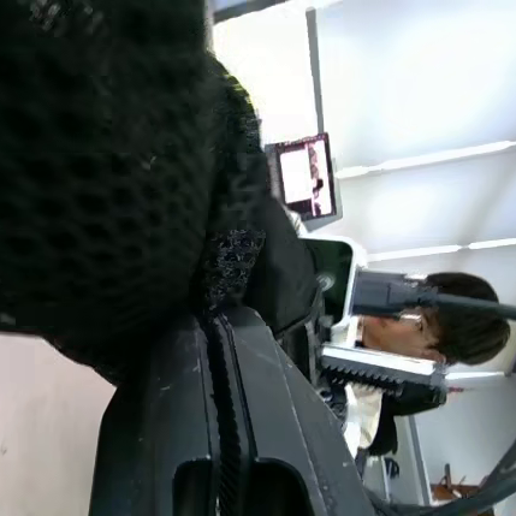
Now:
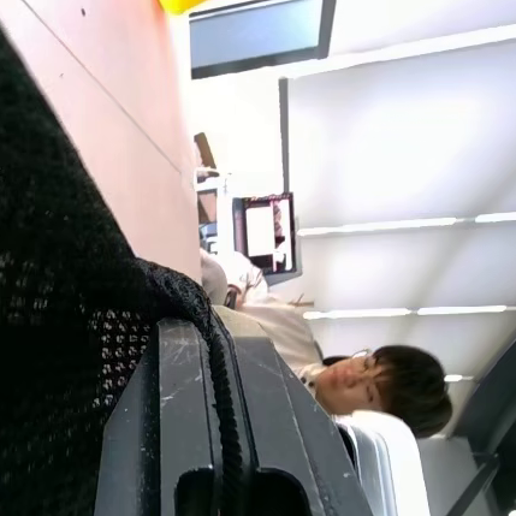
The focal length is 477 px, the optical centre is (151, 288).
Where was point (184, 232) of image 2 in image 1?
hidden
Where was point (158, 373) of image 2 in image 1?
on the gripper
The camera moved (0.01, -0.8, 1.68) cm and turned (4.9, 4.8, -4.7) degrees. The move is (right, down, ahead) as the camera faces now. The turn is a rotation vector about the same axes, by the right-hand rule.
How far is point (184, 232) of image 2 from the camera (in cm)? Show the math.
Same point in image 1: hidden, so can't triangulate
Depth ≈ 59.0 cm
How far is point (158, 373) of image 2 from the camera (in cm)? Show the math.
Same point in image 1: it moves with the camera, so can't triangulate
Depth ≈ 6.8 cm
